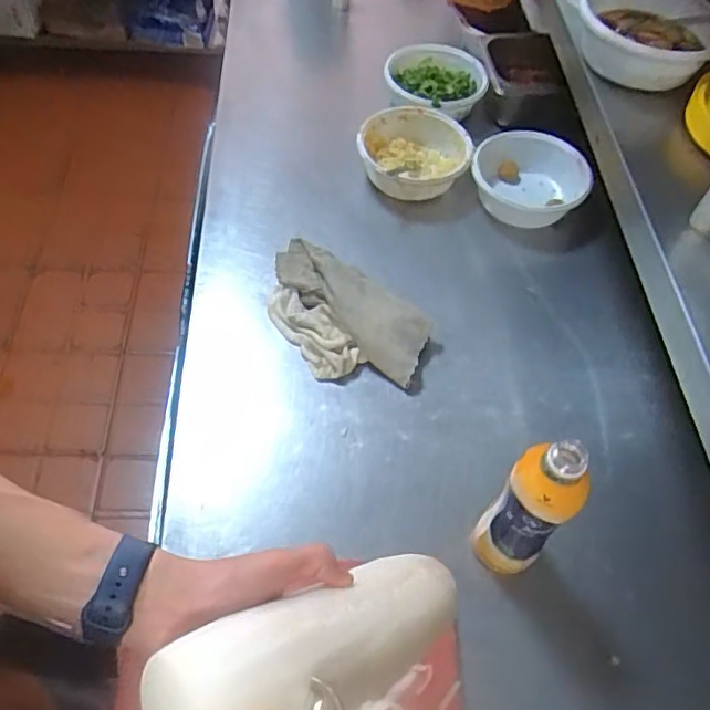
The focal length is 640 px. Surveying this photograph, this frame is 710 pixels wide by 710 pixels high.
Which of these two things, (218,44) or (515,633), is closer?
(515,633)

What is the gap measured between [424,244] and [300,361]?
299mm

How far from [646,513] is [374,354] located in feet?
1.15

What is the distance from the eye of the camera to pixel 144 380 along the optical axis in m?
1.69

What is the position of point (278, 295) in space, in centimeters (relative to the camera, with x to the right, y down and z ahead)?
(-10.2, -7.8, 84.2)

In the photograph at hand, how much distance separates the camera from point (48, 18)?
2284mm

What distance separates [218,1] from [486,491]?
7.770 ft

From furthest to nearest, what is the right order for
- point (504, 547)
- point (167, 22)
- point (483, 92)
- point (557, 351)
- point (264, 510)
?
point (167, 22), point (483, 92), point (557, 351), point (264, 510), point (504, 547)

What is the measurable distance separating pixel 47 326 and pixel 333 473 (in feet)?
4.29

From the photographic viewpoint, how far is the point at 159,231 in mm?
1996

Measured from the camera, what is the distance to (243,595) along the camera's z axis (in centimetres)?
37.1

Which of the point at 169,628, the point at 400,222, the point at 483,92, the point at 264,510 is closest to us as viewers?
the point at 169,628

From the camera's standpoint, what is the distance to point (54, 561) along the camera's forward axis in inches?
13.90

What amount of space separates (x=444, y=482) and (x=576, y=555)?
155 mm

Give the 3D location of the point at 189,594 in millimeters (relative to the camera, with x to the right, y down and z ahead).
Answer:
(-96, 139, 367)

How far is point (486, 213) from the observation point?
98.9cm

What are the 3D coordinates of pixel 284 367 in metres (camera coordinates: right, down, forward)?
(-0.087, 0.016, 0.784)

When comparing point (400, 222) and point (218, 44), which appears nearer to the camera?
point (400, 222)

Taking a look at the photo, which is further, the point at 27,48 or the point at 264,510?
the point at 27,48

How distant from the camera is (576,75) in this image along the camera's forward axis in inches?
43.46

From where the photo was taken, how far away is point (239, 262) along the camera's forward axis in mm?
882

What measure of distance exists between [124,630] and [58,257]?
200.8cm

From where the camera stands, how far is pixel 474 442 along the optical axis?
0.73 metres
